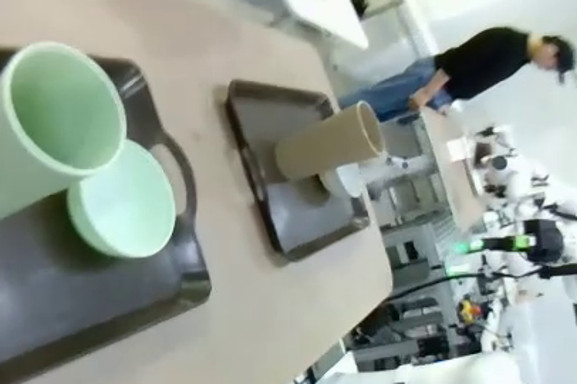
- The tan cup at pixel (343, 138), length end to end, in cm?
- 17.7 cm
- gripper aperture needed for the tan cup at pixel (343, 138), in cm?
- 7.3 cm
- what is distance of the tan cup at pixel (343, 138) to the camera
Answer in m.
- 0.724 m
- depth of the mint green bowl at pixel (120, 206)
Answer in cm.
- 46.1 cm
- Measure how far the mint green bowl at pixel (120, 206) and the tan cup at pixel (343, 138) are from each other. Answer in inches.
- 15.6 in
